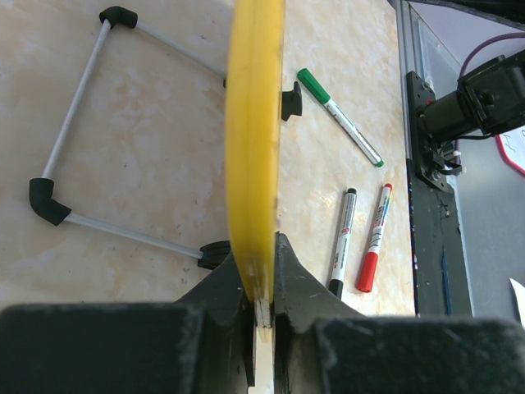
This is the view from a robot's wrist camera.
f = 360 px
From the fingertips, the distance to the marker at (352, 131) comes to 10.7in.
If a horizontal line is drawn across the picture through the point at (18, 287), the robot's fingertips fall above it.
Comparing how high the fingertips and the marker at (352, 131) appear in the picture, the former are lower.
